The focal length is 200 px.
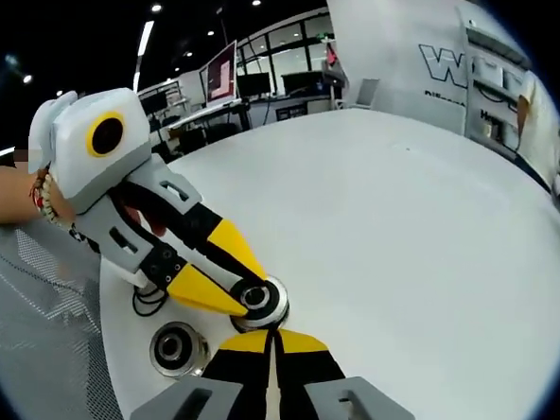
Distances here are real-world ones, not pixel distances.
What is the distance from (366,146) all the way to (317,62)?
3.327 m

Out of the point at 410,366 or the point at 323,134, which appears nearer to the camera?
the point at 410,366

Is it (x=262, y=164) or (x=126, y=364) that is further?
(x=262, y=164)

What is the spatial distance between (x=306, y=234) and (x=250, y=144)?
37.7 centimetres

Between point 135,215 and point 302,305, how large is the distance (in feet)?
0.524

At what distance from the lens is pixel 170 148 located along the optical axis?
10.613ft

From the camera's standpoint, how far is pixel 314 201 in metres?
0.236

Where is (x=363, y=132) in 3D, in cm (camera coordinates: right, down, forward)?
(23.1, -21.9, 49.4)

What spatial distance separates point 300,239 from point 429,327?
13.8 cm

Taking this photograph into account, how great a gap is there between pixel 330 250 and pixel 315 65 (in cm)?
364.7

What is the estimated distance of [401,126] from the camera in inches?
23.15

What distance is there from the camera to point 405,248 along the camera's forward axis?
0.157 m

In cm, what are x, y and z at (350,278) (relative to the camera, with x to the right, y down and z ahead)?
(5.5, 5.2, 14.3)

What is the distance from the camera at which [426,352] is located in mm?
79

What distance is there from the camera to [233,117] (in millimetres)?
2246

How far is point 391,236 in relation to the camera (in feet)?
0.568

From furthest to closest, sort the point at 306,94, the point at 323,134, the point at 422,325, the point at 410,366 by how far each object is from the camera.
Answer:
the point at 306,94, the point at 323,134, the point at 422,325, the point at 410,366

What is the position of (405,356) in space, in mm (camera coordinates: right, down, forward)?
(82, 89, 83)

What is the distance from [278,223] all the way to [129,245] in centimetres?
14.7

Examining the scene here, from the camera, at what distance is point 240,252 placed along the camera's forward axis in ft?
0.407

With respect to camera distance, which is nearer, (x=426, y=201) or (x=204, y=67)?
(x=426, y=201)

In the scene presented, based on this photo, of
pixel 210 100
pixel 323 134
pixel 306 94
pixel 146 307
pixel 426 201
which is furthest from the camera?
pixel 306 94

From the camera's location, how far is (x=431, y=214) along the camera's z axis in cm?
19.0
